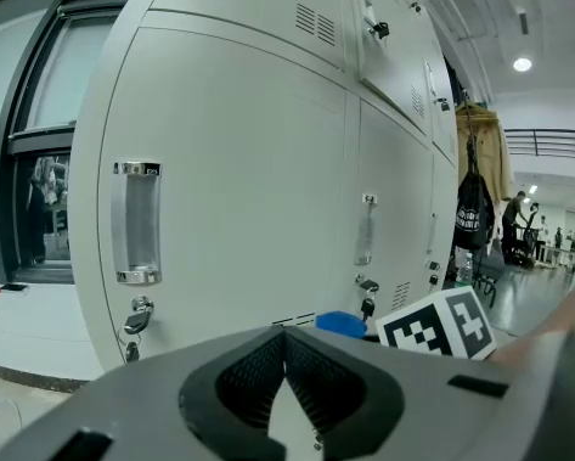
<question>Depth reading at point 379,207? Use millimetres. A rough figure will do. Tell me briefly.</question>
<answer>It's about 281 millimeters away.</answer>
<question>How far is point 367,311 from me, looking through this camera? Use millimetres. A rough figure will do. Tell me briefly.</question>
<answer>Maybe 255 millimeters.</answer>
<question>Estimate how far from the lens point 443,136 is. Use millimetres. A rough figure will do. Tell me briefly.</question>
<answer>411 millimeters, roughly.</answer>
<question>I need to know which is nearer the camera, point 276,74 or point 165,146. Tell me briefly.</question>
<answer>Closer: point 165,146</answer>
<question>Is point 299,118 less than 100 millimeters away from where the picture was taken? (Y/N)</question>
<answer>N</answer>
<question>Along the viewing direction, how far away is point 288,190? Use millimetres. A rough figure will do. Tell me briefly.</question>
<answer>Roughly 197 millimeters.</answer>
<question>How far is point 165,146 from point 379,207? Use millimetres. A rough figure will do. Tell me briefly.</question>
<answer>I get 297 millimeters.</answer>
